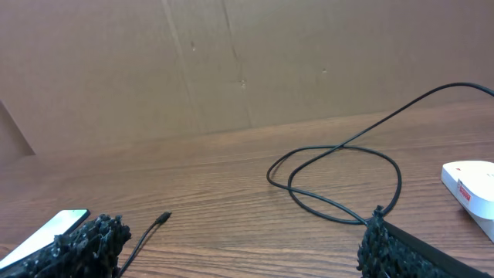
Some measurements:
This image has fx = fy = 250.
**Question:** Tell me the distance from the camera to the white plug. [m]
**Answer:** 0.279 meters

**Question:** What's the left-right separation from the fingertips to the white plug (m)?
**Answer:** 0.249 meters to the right

